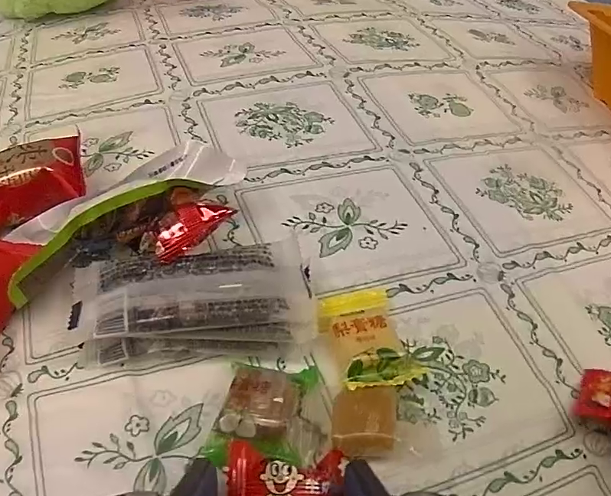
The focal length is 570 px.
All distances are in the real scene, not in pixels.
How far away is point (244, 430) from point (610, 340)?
0.521ft

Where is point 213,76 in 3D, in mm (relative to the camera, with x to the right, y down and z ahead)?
(-56, -108, 346)

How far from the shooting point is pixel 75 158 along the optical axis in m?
0.253

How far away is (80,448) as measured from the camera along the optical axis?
6.68 inches

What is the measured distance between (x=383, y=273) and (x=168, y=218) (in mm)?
90

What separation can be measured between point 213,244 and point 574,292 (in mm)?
161

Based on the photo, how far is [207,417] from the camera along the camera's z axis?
18.4 cm

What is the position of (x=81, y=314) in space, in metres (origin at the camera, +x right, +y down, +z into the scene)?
(-0.078, 0.022, 0.189)

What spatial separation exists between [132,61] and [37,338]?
0.227m

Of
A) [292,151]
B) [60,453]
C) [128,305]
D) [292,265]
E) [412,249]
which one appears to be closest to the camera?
[60,453]

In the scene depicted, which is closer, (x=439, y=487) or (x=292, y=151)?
(x=439, y=487)

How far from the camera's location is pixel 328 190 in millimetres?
274

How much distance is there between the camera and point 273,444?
16.9cm

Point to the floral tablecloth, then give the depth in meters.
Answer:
(452, 102), 0.346 meters

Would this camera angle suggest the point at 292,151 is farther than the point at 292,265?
Yes

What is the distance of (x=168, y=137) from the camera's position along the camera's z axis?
0.300 m

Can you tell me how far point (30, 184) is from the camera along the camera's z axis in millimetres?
232

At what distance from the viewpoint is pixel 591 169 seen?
31.0cm
